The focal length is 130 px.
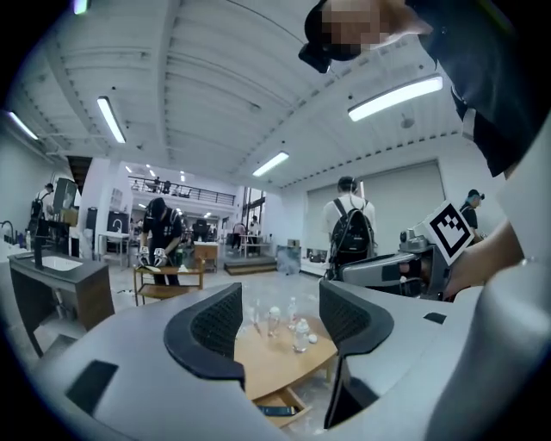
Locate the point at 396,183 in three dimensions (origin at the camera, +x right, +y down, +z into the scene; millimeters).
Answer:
(2551, -778, 2174)

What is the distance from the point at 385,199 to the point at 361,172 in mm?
814

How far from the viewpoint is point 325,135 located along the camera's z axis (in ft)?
6.728

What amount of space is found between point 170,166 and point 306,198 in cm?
416.8

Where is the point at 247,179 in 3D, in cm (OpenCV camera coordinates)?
(-99.4, -129.4, 409.3)

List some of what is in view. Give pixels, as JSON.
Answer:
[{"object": "table", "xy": [277, 357]}]

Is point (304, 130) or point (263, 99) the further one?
point (304, 130)

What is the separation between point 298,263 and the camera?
3.656 metres

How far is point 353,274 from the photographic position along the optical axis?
169mm

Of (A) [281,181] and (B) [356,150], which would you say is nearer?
(B) [356,150]

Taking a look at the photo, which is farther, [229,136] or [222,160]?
[222,160]

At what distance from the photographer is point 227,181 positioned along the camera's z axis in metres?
3.781

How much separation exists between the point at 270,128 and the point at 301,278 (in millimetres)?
3442

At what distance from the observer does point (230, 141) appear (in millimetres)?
2357

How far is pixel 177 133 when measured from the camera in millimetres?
1929

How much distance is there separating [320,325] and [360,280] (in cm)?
96.3

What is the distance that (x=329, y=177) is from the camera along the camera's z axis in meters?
3.323

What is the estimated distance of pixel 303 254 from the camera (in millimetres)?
3911
